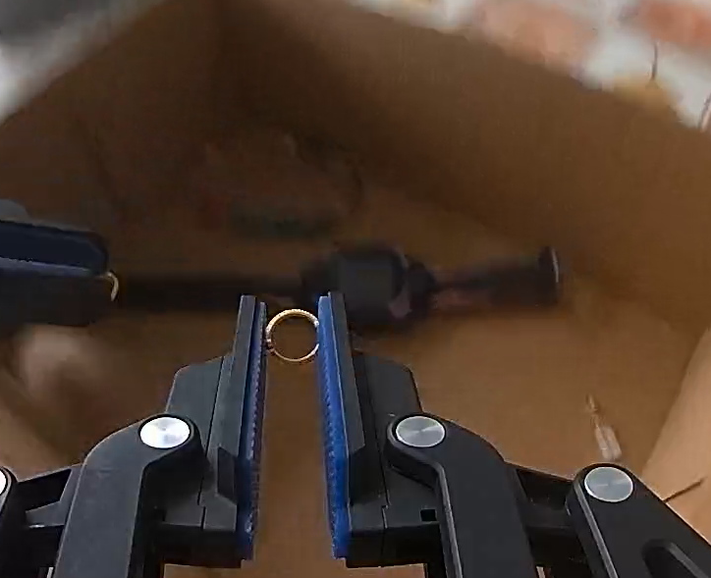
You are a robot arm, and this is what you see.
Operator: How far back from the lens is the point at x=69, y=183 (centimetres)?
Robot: I'd say 26.6 centimetres.
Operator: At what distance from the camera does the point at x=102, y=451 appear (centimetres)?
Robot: About 7.5 centimetres from the camera.
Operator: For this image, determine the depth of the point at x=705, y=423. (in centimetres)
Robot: Approximately 17.8 centimetres.
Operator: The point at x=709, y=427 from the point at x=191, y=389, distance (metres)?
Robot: About 0.164 metres, straight-line.
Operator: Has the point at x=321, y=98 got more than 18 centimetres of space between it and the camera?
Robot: Yes.
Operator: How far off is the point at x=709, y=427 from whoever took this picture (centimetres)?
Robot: Depth: 17.0 centimetres.
